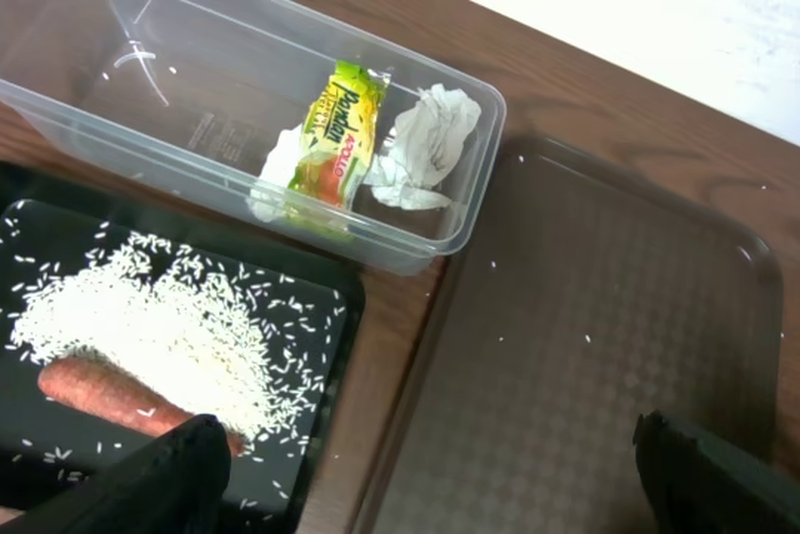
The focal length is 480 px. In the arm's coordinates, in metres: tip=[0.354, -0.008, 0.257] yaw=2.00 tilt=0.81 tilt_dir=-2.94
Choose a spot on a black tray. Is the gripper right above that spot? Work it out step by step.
Black tray: at (2, 410)
Where the gripper would land: (339, 430)
Offset right in the image ≈ -0.211 m
Offset up in the image ≈ 0.010 m
Image right, in the arm's axes = (cos(yaw), sin(yaw)) = (cos(2.00), sin(2.00)) = (-0.416, 0.909)
Image up, in the arm's axes = (-sin(yaw), cos(yaw)) = (-0.909, -0.416)
Move = offset right * image right + offset up * image up = -0.211 * (-0.416, 0.909) + 0.010 * (-0.909, -0.416) = (0.079, -0.196) m
Target = tip + move = (0.354, -0.008) + (0.079, -0.196) = (0.433, -0.204) m
Distance to move = sqrt(0.079^2 + (-0.196)^2) = 0.211 m
Lined up (within 0.02 m)? 0.211 >= 0.02, so no
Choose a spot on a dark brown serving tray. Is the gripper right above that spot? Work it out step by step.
Dark brown serving tray: at (605, 321)
Where the gripper would land: (339, 430)
Offset right in the image ≈ 0.216 m
Offset up in the image ≈ 0.089 m
Image right, in the arm's axes = (cos(yaw), sin(yaw)) = (cos(2.00), sin(2.00)) = (-0.416, 0.909)
Image up, in the arm's axes = (-sin(yaw), cos(yaw)) = (-0.909, -0.416)
Move = offset right * image right + offset up * image up = 0.216 * (-0.416, 0.909) + 0.089 * (-0.909, -0.416) = (-0.171, 0.159) m
Target = tip + move = (0.354, -0.008) + (-0.171, 0.159) = (0.183, 0.151) m
Distance to move = sqrt((-0.171)^2 + 0.159^2) = 0.233 m
Lined up (within 0.02 m)? 0.233 >= 0.02, so no
